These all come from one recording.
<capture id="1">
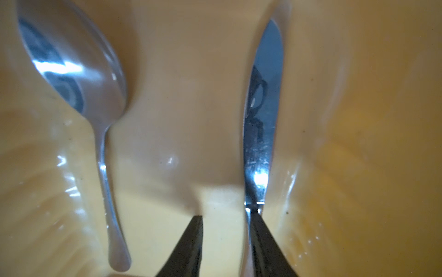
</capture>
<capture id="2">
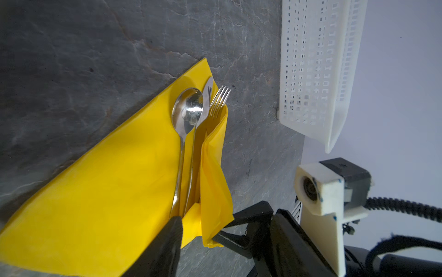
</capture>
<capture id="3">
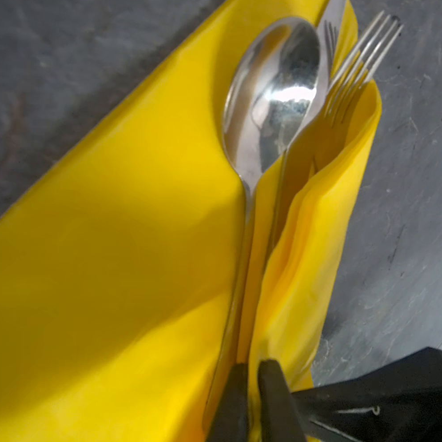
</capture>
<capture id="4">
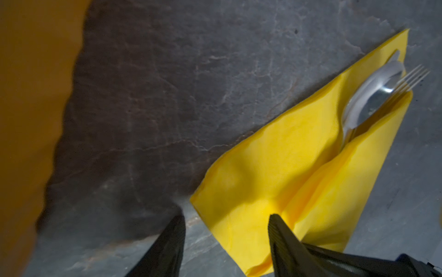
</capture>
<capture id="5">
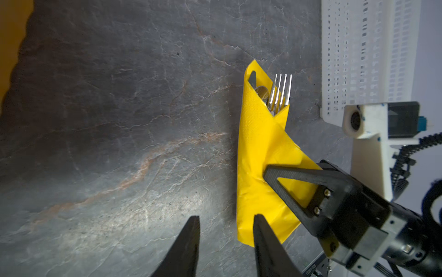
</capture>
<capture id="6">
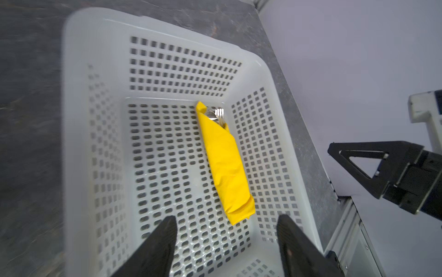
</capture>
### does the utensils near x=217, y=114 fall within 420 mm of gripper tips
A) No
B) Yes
B)

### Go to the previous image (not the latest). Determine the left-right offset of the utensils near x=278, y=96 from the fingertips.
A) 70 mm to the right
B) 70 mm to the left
A)

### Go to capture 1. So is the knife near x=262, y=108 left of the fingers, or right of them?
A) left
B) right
B)

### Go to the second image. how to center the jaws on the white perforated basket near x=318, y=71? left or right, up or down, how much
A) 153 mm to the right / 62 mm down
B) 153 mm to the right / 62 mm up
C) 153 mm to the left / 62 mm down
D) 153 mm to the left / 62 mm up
B)

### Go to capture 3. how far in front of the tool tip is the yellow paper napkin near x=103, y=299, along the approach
5 mm

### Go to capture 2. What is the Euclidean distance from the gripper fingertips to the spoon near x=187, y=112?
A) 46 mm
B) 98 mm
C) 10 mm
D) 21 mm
B)

